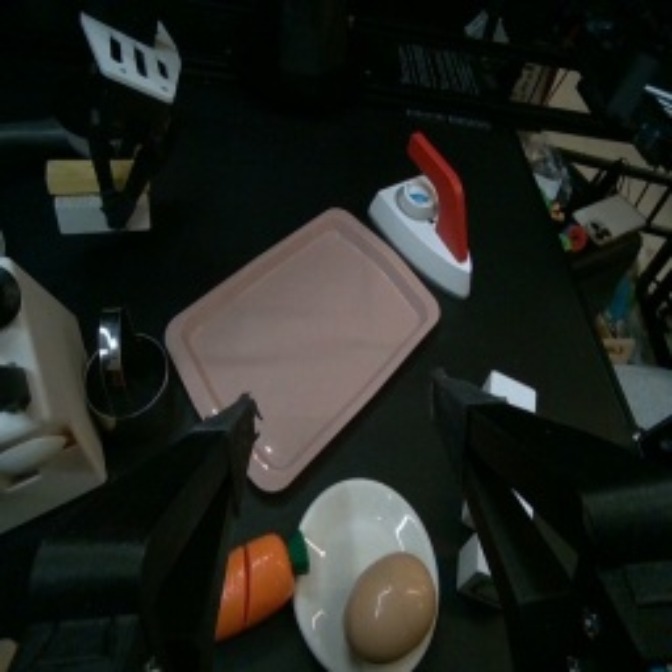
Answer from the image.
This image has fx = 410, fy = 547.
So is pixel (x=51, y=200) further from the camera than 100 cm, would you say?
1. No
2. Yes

1

